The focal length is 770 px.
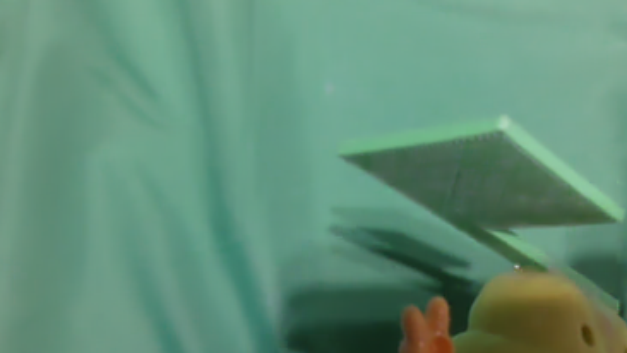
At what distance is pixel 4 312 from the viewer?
310mm

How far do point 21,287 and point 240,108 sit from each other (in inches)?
4.36

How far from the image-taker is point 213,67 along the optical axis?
0.998 feet

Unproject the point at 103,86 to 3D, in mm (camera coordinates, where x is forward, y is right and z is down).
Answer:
(305, -80, -34)

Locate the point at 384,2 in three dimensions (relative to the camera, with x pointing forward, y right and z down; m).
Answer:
(0.303, 0.028, -0.067)

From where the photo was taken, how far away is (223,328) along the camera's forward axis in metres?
0.31

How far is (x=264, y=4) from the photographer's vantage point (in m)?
0.30

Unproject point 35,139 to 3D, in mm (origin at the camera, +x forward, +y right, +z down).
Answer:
(306, -107, -14)

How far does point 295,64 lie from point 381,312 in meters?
0.10

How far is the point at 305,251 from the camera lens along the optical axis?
0.31 meters

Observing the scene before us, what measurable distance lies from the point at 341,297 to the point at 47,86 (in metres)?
0.14

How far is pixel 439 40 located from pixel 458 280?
9.5cm

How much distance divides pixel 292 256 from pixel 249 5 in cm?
9.8

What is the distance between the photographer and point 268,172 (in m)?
0.31

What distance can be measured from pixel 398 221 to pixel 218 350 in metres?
0.09

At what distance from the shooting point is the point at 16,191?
0.31 m

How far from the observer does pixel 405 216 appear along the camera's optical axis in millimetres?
307

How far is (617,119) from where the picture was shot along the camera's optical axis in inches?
11.97
